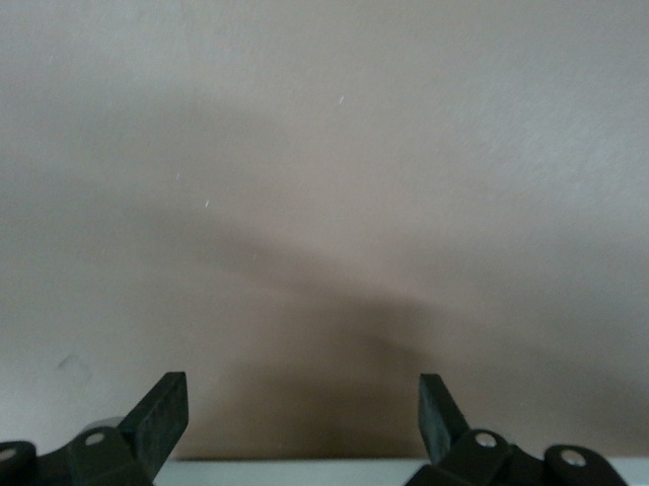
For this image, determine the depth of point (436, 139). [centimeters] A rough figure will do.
24
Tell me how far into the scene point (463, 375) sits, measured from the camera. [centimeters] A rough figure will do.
29
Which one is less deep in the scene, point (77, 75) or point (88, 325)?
point (77, 75)
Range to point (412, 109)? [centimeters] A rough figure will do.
24
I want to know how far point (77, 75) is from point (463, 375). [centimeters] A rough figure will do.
33
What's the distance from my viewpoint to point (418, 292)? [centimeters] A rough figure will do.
27
